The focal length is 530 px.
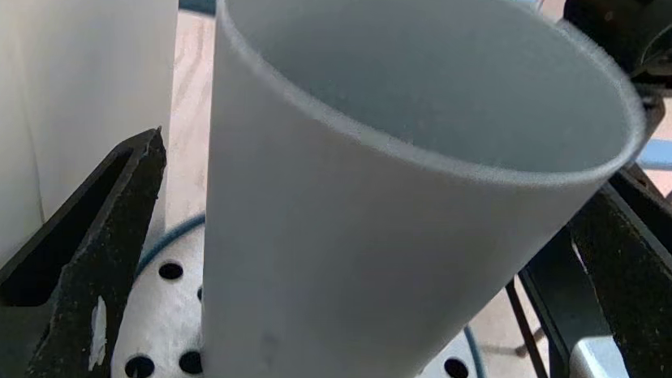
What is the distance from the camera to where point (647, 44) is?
0.317 metres

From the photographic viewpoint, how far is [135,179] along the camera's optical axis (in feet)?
0.364

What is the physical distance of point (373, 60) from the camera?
141 millimetres

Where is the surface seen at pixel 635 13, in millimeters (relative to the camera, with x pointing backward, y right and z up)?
(-318, 178, 105)

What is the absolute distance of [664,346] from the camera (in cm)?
8.9

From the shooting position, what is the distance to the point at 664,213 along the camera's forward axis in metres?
0.100

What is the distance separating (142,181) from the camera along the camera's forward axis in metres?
0.115

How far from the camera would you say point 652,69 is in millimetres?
334

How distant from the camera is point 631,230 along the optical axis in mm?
98

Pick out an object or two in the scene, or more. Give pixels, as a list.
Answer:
- perforated drip tray (156, 327)
- cup (358, 238)

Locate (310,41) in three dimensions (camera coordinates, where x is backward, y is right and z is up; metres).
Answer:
(-0.134, -0.007, 0.038)
